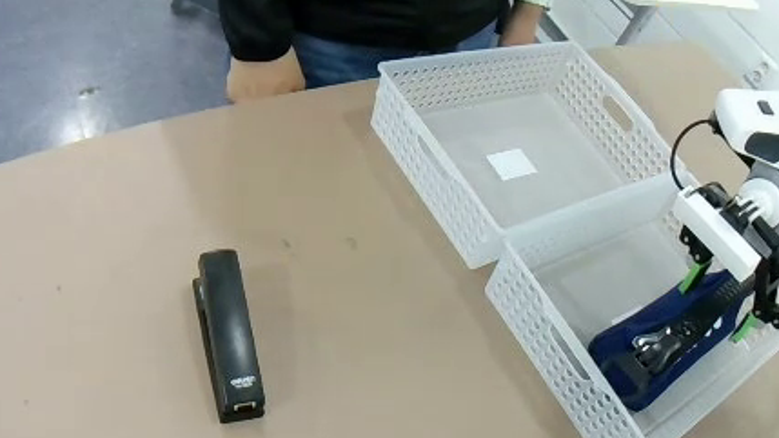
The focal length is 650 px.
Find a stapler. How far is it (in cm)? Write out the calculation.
Location: (229, 337)
Edge pixels: (211, 250), (244, 420)
Size in pixels = sqrt((244 - 211)^2 + (420 - 250)^2) = 173 px
Real size ≈ 12.1 cm
Depth = focal length * real size / size in pixels = 650 * 12.1 / 173 = 45.5 cm
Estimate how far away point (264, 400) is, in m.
0.43
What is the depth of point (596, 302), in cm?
63.3
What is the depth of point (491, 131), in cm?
70.0
